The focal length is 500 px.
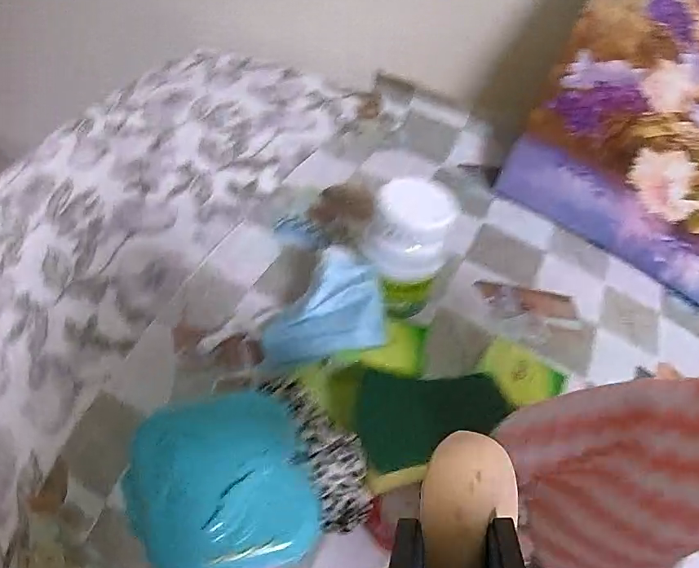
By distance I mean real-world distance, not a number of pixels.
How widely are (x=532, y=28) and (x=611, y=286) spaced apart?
30.8 cm

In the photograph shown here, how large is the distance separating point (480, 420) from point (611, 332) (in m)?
0.20

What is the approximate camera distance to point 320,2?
1.903ft

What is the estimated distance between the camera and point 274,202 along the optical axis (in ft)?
1.49

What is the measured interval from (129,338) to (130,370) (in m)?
0.03

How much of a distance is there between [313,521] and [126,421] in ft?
0.56

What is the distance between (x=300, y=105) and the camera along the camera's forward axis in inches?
22.54

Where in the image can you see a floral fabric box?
(3, 302)

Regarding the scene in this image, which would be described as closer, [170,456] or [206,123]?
[170,456]

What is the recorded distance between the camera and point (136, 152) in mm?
488

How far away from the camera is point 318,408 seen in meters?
0.26

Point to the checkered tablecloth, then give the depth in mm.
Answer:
[533, 253], 454 mm

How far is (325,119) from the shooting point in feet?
1.83

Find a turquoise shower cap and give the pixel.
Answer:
(223,490)

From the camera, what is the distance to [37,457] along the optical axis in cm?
27.7

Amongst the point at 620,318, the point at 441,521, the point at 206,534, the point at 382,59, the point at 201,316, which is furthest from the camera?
the point at 382,59

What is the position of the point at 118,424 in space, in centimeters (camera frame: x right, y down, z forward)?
(-15.7, 8.2, 30.0)

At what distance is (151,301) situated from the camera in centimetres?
36.7

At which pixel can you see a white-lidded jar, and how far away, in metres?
(411, 237), 0.307 metres

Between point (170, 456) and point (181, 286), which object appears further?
point (181, 286)

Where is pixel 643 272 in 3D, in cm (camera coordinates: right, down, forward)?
(30.5, -2.5, 46.7)
